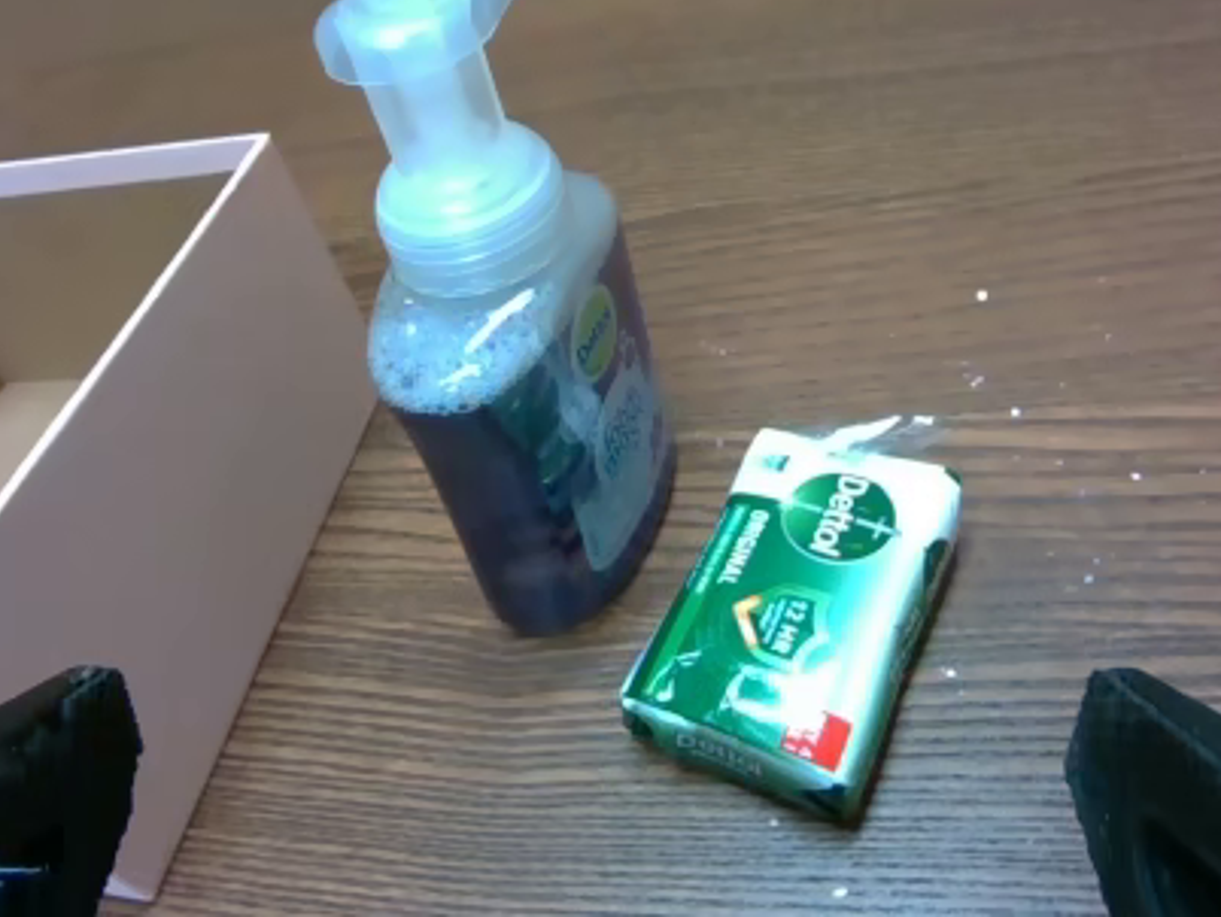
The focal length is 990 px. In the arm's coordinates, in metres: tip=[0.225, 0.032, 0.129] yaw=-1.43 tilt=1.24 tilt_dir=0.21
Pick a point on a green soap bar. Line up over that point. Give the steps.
Green soap bar: at (809, 617)
Spot straight below the gripper: below the image
Gap right in the image ≈ 0.026 m
Gap up in the image ≈ 0.079 m
Image right, in the arm's axes = (cos(yaw), sin(yaw)) = (cos(-1.43), sin(-1.43)) = (0.140, -0.990)
Image up, in the arm's axes = (-sin(yaw), cos(yaw)) = (0.990, 0.140)
Move = gap right × image right + gap up × image up = 0.026 × (0.140, -0.990) + 0.079 × (0.990, 0.140) = (0.082, -0.015) m
Goal = tip + move = (0.225, 0.032) + (0.082, -0.015) = (0.307, 0.017) m
Distance to move = √(0.082² + (-0.015)²) = 0.083 m
Lined up already (within 0.02 m)? 0.083 ≥ 0.02, so no
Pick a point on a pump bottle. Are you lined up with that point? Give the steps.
Pump bottle: at (502, 341)
Spot straight below the gripper: below the image
Gap right in the image ≈ -0.031 m
Gap up in the image ≈ 0.112 m
Image right, in the arm's axes = (cos(yaw), sin(yaw)) = (cos(-1.43), sin(-1.43)) = (0.140, -0.990)
Image up, in the arm's axes = (-sin(yaw), cos(yaw)) = (0.990, 0.140)
Move = gap right × image right + gap up × image up = -0.031 × (0.140, -0.990) + 0.112 × (0.990, 0.140) = (0.107, 0.046) m
Goal = tip + move = (0.225, 0.032) + (0.107, 0.046) = (0.332, 0.078) m
Distance to move = √(0.107² + 0.046²) = 0.116 m
Lined up (within 0.02 m)? 0.116 ≥ 0.02, so no
